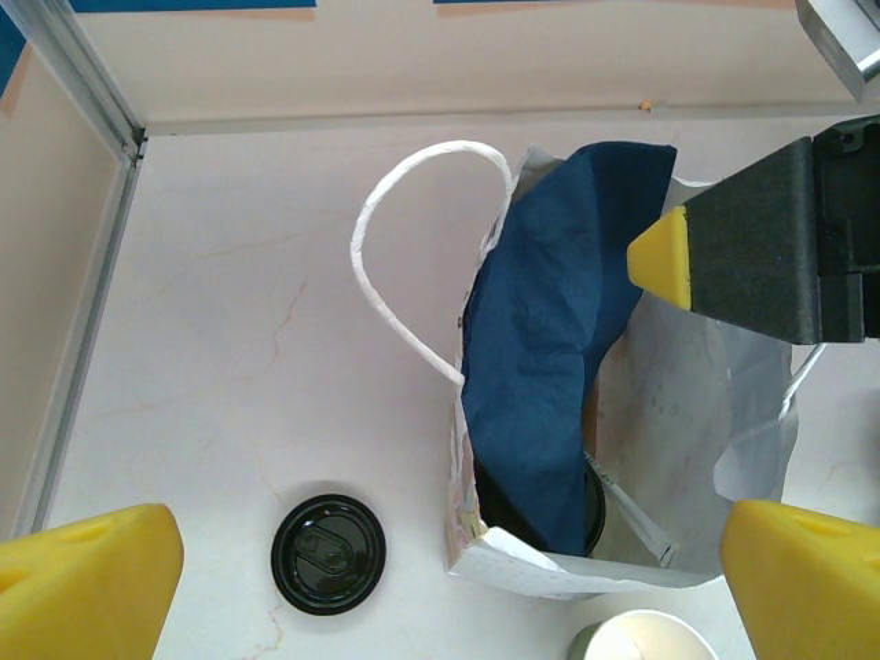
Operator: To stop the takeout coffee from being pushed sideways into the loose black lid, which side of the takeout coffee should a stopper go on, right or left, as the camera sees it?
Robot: left
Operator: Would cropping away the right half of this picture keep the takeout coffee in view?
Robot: no
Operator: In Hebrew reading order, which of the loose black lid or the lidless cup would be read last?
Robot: the loose black lid
